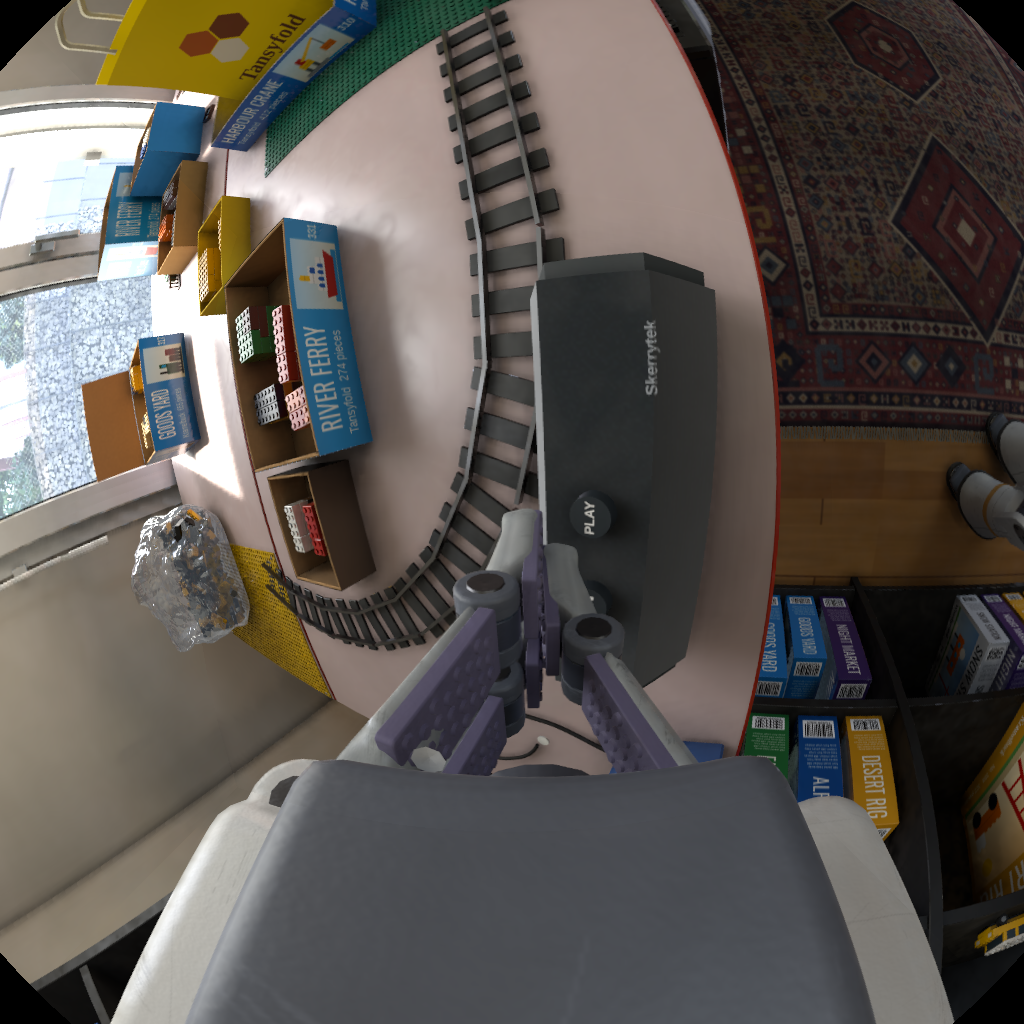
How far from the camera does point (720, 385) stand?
0.184m

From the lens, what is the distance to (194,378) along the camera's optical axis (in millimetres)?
508

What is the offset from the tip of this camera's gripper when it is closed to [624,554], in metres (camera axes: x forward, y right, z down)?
(0.029, 0.036, -0.008)

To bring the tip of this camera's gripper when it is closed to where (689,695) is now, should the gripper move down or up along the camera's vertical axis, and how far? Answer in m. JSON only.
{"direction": "down", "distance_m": 0.104}

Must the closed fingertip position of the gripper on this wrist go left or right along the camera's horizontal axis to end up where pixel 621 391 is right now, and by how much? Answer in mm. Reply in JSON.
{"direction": "right", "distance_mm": 30}

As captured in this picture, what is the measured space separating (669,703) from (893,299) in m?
0.941

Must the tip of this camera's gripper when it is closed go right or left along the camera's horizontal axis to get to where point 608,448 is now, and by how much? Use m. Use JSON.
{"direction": "right", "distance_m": 0.027}

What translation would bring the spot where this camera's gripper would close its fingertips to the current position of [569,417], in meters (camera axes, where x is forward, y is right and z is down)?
(0.022, 0.013, -0.061)

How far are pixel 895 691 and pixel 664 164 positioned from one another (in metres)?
0.755

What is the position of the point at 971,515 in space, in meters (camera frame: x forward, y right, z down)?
(0.450, 0.950, 0.007)

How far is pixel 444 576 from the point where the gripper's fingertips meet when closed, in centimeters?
20.5

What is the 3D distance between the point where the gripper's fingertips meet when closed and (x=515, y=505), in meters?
0.144

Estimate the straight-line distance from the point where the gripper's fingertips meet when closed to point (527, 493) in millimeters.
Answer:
134

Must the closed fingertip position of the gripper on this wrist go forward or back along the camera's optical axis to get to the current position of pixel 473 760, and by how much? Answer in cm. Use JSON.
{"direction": "back", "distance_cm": 5.6}

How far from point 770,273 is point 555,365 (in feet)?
2.792

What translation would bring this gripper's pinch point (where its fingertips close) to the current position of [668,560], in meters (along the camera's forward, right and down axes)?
(0.034, 0.057, -0.004)

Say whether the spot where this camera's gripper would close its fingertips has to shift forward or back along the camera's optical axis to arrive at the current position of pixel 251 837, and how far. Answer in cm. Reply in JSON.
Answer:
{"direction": "back", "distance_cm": 10.2}

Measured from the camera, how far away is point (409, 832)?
16 mm

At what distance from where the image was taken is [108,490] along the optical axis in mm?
579

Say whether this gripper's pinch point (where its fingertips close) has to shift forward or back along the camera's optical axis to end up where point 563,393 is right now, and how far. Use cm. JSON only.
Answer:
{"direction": "forward", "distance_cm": 2.0}
